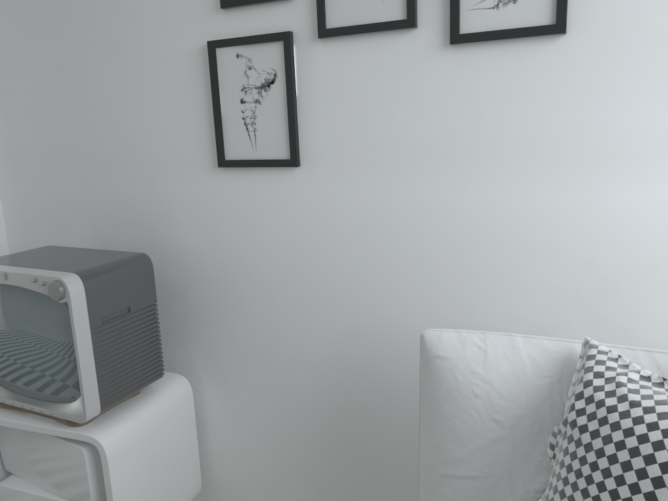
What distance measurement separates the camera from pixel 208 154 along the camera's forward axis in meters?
1.50

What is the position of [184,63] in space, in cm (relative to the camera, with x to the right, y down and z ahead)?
(-38, -48, 147)

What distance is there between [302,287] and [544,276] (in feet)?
1.90

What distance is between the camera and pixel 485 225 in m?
1.23

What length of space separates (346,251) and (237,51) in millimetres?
545

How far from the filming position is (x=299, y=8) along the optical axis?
1307 millimetres

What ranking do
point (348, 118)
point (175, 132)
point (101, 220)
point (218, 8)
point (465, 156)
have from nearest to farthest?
point (465, 156) → point (348, 118) → point (218, 8) → point (175, 132) → point (101, 220)

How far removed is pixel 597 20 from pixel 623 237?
41 centimetres

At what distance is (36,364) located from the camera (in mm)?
1376

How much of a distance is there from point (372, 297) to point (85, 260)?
71 centimetres

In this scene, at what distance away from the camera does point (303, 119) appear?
136 centimetres

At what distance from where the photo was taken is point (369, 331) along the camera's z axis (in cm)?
140

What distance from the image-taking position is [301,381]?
1.52m

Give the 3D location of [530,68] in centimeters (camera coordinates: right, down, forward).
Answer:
(38, -35, 112)

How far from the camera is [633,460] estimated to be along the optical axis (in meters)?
0.72

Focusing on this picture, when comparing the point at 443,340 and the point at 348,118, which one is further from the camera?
the point at 348,118

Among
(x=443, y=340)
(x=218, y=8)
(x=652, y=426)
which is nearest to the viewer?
(x=652, y=426)

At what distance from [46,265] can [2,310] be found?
6.3 inches

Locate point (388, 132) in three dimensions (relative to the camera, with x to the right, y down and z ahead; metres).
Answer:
(0.12, -0.26, 1.28)

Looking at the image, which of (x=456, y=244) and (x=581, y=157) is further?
(x=456, y=244)

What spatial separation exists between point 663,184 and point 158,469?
1345 millimetres

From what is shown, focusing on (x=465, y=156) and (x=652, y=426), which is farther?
(x=465, y=156)

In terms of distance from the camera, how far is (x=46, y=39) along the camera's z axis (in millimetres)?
1663
